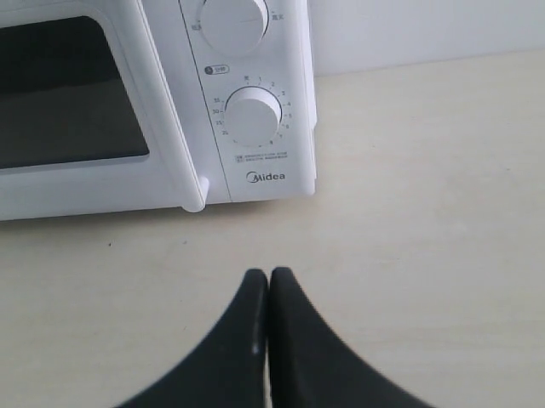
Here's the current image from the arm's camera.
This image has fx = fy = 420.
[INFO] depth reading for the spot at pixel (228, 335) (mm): 81
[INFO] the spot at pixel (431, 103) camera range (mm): 528
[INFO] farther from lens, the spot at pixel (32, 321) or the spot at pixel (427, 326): spot at pixel (32, 321)
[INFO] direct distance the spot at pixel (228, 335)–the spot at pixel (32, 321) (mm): 335
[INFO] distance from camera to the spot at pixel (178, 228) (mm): 410
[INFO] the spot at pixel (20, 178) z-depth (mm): 390
